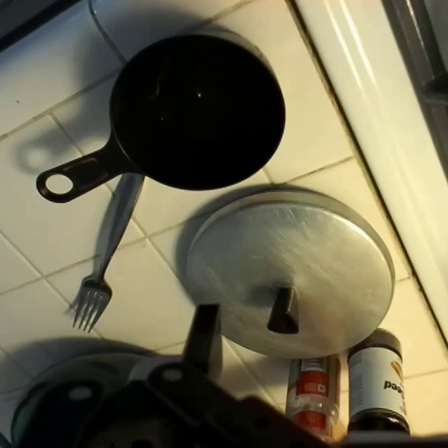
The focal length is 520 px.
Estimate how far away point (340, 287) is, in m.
0.371
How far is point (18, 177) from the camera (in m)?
0.381
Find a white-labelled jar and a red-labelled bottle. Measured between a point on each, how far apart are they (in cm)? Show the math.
White-labelled jar: pixel (377, 384), depth: about 39.2 cm
Red-labelled bottle: pixel (313, 395), depth: about 41.4 cm
Offset across the image: about 4.8 cm
Depth offset = 41.4 - 39.2 = 2.2 cm
Total distance = sqrt(offset across the image^2 + depth offset^2) = sqrt(4.8^2 + 2.2^2) = 5.3 cm
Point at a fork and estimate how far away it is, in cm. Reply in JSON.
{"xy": [108, 261], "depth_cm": 40.9}
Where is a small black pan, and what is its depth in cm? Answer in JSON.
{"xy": [198, 113], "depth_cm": 32.5}
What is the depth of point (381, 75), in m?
0.309
